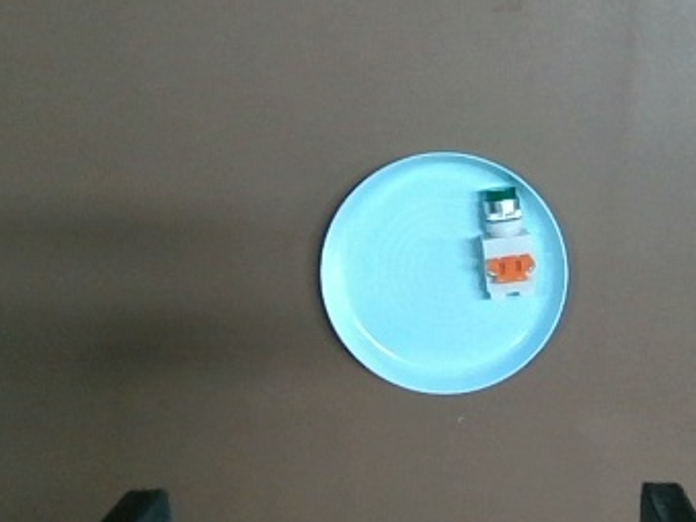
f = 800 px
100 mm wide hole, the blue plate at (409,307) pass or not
no

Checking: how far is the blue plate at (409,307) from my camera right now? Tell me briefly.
Roughly 614 mm from the viewpoint.

